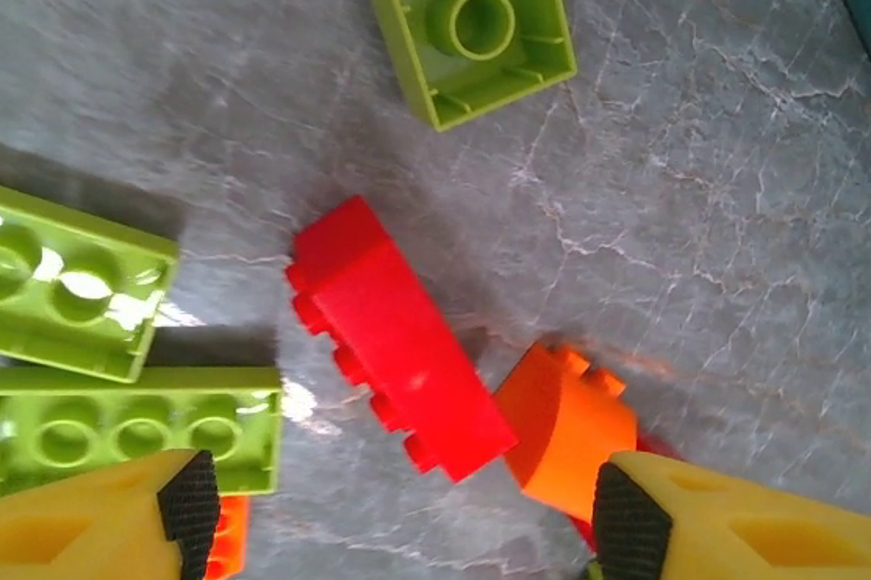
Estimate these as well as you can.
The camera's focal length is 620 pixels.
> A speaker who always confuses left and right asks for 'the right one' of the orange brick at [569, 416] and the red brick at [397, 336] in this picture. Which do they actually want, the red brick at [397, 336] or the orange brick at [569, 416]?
The red brick
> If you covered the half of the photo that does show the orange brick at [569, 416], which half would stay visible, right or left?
Left
